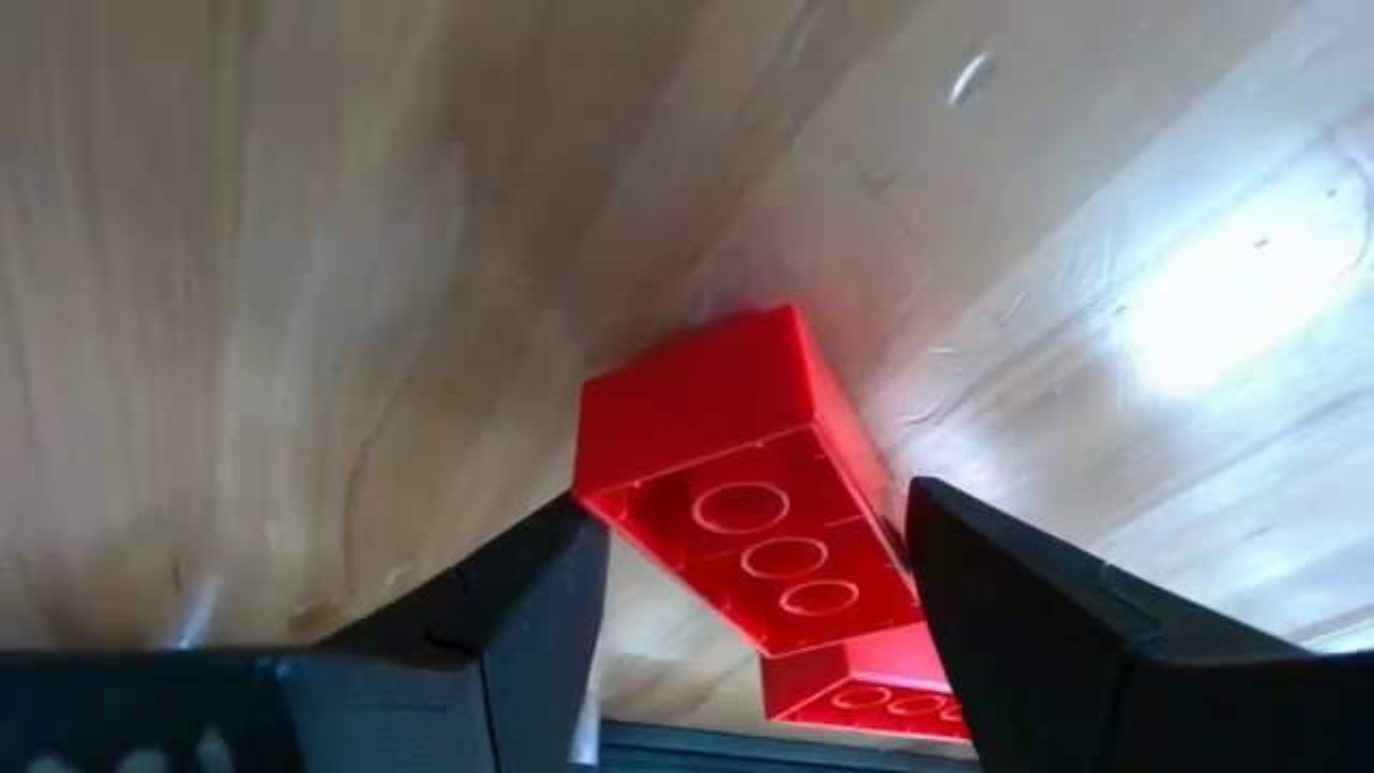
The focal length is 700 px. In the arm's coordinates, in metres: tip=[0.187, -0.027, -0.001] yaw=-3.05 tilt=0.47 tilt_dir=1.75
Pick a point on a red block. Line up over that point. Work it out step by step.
Red block: pixel (739, 505)
Going straight down, the gripper lands at: (768, 507)
Gap right in the picture ≈ -0.005 m
Gap up in the picture ≈ 0.012 m
Picture right, in the arm's axes = (cos(yaw), sin(yaw)) = (cos(-3.05), sin(-3.05)) = (-0.996, -0.091)
Picture up, in the arm's axes = (-sin(yaw), cos(yaw)) = (0.091, -0.996)
Move = gap right × picture right + gap up × picture up = -0.005 × (-0.996, -0.091) + 0.012 × (0.091, -0.996) = (0.006, -0.011) m
Goal = tip + move = (0.187, -0.027) + (0.006, -0.011) = (0.193, -0.038) m
Length of the move = √(0.006² + (-0.011)²) = 0.013 m
Already lined up (within 0.02 m)? 0.013 < 0.02, so yes
